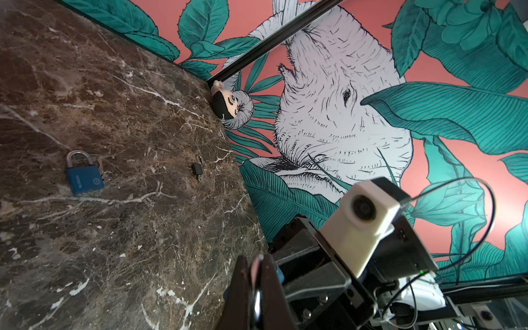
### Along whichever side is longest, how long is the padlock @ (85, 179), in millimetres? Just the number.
65

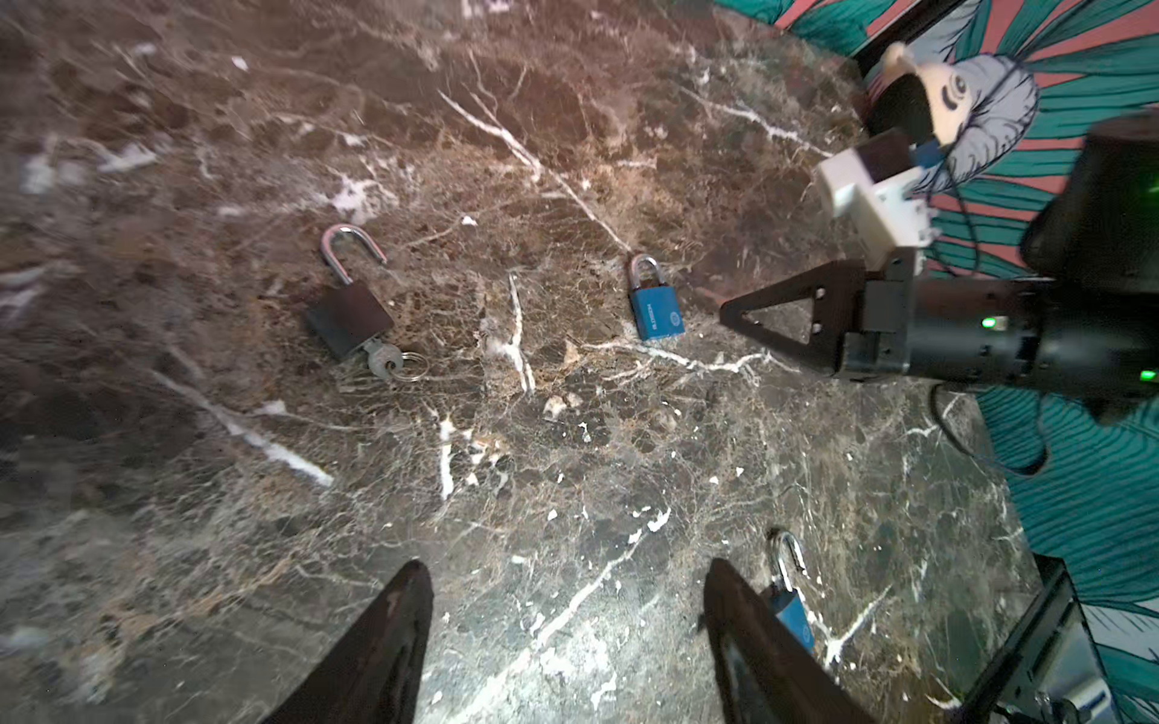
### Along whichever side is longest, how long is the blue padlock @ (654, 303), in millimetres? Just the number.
68

